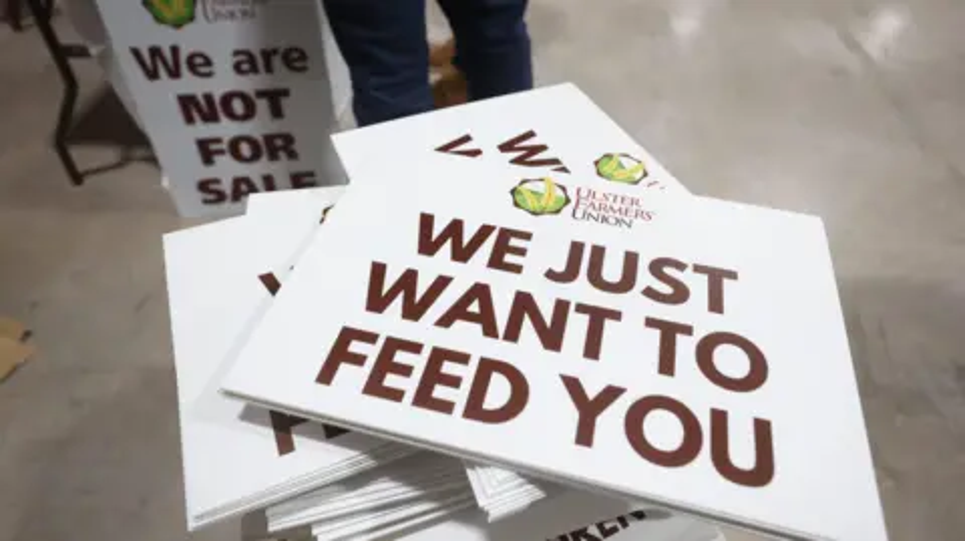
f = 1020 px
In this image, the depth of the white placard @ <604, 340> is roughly 100.4 cm.
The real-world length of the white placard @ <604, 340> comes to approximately 57.0 cm.
